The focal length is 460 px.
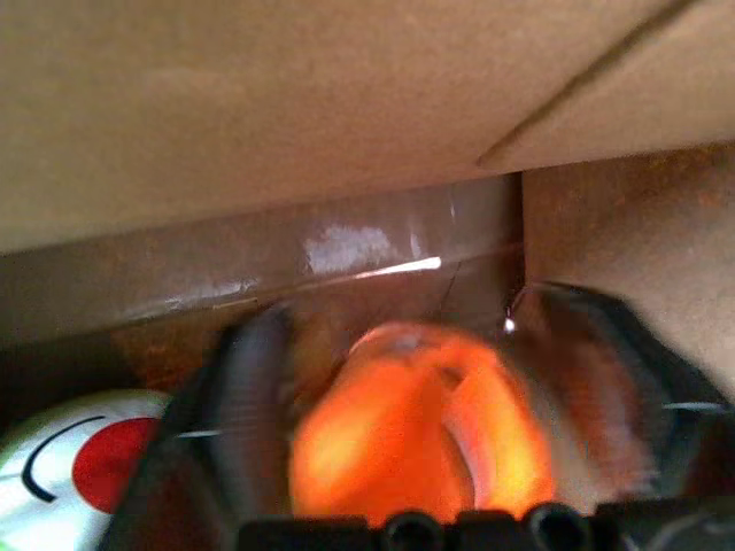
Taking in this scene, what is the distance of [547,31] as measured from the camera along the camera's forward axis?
6.2cm

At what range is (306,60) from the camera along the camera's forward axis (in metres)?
0.060

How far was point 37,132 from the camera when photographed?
2.67 inches

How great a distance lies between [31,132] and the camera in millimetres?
68

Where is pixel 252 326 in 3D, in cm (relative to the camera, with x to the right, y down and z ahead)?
(-2.4, 1.1, 9.7)

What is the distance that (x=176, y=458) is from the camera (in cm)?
6.4

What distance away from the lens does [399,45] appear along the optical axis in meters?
0.060

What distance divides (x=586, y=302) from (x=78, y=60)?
91 mm

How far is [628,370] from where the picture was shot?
7.3 cm

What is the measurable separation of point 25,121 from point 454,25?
2.41 inches

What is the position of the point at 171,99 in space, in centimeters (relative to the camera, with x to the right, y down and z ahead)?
(-2.8, -2.6, 6.6)

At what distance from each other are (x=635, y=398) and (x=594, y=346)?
0.51 inches

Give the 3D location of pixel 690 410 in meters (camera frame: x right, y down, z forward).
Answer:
(0.048, 0.020, 0.065)

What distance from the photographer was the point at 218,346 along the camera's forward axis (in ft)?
0.287

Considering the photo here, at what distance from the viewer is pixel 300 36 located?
0.179 feet

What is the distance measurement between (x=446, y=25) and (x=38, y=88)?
52 mm

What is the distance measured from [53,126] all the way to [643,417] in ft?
0.331
